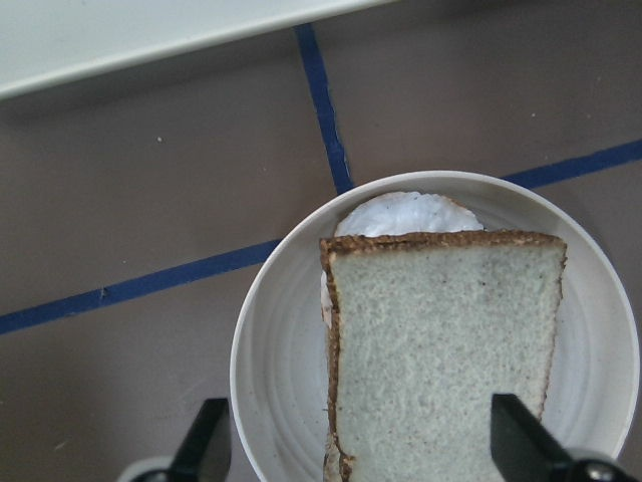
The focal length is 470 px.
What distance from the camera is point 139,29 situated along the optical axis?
234mm

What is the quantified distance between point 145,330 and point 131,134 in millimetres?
104

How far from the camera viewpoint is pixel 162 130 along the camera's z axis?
240 millimetres

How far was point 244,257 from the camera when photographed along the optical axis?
24.7 cm

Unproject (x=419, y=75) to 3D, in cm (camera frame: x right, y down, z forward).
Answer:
(4.9, -8.4, 23.8)

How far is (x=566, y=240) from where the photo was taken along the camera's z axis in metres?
0.224

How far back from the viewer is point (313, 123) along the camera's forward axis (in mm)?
240

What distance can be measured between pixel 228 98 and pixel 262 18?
1.68 inches

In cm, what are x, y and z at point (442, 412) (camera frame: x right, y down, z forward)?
(5.5, 7.9, 21.5)

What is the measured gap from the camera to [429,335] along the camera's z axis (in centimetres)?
20.5

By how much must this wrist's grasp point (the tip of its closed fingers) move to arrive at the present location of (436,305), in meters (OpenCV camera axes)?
(0.037, -0.030, 0.041)

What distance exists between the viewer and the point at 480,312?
0.204 metres

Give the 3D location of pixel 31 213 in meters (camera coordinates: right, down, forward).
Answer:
(-0.153, -0.015, 0.245)

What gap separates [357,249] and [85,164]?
6.03 inches

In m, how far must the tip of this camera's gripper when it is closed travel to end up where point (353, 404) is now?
0.054

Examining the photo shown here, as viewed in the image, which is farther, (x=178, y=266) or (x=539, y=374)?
(x=178, y=266)

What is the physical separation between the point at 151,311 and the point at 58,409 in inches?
3.03

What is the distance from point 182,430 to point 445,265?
17.1 cm

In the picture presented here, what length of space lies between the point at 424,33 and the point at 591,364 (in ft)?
0.614

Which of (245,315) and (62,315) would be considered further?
(62,315)

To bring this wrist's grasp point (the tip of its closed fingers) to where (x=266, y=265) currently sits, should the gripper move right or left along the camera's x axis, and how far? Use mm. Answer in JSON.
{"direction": "left", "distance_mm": 38}

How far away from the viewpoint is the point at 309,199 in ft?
0.802

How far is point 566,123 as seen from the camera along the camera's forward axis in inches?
9.47

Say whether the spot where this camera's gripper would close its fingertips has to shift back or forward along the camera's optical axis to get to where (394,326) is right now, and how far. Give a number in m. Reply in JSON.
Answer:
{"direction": "forward", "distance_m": 0.042}

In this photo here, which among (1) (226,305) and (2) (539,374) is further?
(1) (226,305)
